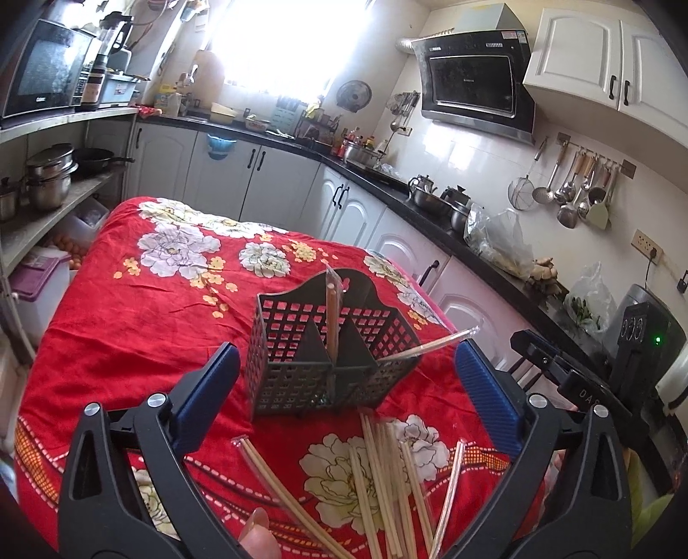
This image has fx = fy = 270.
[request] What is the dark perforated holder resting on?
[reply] A red floral cloth
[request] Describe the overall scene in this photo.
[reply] This is a kitchen with white cabinets, dark countertops and a bright window at the back. In the foreground, a surface covered by a red floral cloth holds a dark perforated holder and several thin wrapped sticks. Pots, hanging utensils and plastic bags can be seen around the room, and parts of a gripper show at the bottom.
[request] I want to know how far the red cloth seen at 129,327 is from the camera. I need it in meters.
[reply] 0.249 metres
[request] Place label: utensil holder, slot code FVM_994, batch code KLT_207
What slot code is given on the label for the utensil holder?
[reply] FVM_994
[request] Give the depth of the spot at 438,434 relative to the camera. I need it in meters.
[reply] 0.313 metres
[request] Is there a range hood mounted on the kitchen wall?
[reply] Yes, there is.
